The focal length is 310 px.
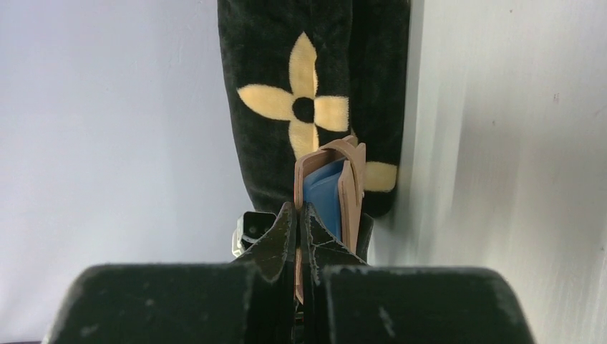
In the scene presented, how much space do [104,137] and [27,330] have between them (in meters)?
0.525

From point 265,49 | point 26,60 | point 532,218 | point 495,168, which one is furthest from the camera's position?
point 26,60

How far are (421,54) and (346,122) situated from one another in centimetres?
9.0

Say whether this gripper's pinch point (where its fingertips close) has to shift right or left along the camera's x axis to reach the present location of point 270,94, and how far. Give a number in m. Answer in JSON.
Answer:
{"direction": "left", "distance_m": 0.032}

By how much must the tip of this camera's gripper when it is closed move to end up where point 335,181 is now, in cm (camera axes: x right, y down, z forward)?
(1.9, -1.2, 1.0)

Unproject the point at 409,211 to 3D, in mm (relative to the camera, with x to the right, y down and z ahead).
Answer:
(109, 39, 313)

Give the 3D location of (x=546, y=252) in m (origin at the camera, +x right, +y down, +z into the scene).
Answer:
(0.109, 0.035, 0.137)

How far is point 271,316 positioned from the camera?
0.173ft

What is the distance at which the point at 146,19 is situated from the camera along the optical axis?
22.88 inches

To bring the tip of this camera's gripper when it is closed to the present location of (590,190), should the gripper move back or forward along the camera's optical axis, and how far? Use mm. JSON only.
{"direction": "back", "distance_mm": 33}

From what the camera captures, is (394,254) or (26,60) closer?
(394,254)

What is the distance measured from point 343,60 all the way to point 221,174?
437mm

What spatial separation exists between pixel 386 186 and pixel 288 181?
0.110 metres

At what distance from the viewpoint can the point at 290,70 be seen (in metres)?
0.318

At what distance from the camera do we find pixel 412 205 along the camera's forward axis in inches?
11.93

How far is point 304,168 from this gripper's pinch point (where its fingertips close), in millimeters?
19

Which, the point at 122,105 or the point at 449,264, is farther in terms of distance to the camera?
the point at 122,105

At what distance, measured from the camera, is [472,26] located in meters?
0.194

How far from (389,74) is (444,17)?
0.080m

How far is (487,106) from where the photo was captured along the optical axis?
0.591 ft

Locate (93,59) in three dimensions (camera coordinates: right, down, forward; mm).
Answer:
(-404, -221, 595)

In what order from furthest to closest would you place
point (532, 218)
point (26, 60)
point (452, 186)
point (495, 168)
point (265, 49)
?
point (26, 60) → point (265, 49) → point (452, 186) → point (495, 168) → point (532, 218)

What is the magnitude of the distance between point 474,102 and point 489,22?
46mm

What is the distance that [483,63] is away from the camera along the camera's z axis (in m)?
0.183

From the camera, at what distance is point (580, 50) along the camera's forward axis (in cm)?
12.0

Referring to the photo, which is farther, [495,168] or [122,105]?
[122,105]

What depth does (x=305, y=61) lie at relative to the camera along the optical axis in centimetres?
31.0
